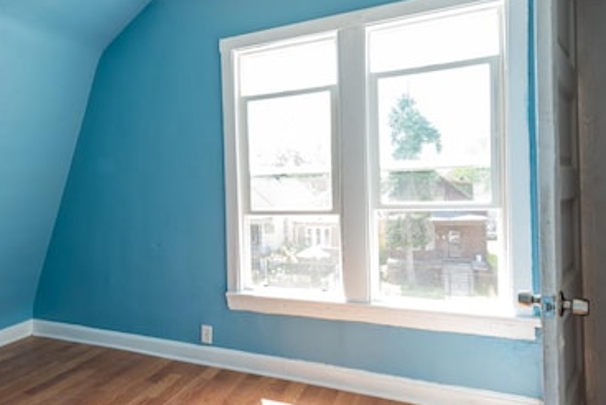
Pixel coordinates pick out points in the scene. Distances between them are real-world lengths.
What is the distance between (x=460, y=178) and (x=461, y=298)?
0.67 m

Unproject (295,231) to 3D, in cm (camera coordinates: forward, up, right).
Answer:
(284, -19, -7)

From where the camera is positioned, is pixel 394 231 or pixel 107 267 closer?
pixel 394 231

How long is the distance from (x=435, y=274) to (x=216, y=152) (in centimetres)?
156

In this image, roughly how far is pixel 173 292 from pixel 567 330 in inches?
94.4

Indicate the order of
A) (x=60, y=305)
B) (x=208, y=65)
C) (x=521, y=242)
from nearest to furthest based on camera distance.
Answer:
(x=521, y=242)
(x=208, y=65)
(x=60, y=305)

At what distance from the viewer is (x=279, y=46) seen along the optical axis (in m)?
2.77

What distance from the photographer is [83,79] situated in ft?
9.87

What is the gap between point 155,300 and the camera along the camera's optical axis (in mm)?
3104

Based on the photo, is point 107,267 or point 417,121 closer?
point 417,121

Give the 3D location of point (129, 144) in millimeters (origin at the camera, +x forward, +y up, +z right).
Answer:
(3078, 442, -1326)

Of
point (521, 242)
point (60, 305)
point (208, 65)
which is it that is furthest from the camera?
point (60, 305)

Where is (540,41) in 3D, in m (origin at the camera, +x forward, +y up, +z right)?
(1.28, 0.44, 0.64)

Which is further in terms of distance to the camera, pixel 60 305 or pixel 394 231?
pixel 60 305

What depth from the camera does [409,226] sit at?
261 cm

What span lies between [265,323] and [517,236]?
1558 millimetres

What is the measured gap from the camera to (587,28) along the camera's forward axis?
67.7 inches

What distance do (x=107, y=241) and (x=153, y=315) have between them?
69 cm

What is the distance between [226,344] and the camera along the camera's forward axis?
116 inches

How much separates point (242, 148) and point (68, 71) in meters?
1.38

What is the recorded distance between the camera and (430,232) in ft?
8.45

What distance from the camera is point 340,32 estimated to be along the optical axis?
2.60m

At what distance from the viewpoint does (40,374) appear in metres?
2.80
